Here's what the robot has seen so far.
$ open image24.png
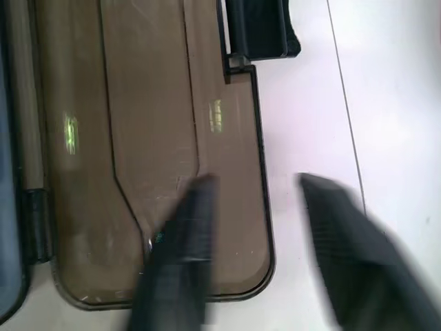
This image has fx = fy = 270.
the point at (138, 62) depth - 13 centimetres
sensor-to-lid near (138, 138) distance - 13 centimetres
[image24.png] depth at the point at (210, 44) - 13 centimetres
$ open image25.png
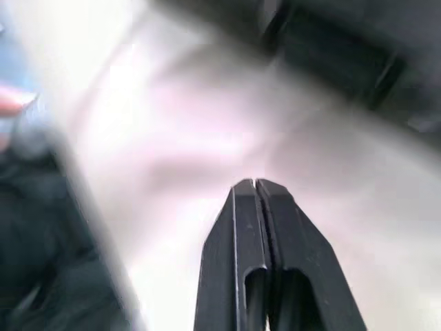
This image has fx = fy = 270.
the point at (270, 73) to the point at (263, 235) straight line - 9 centimetres
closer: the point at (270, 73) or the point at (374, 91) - the point at (374, 91)
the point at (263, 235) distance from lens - 7 centimetres
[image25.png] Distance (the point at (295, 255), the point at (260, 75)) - 10 centimetres
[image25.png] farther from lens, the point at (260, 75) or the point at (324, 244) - the point at (260, 75)
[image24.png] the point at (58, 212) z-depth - 13 centimetres
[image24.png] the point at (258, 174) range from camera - 13 centimetres
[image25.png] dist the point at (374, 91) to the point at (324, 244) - 7 centimetres
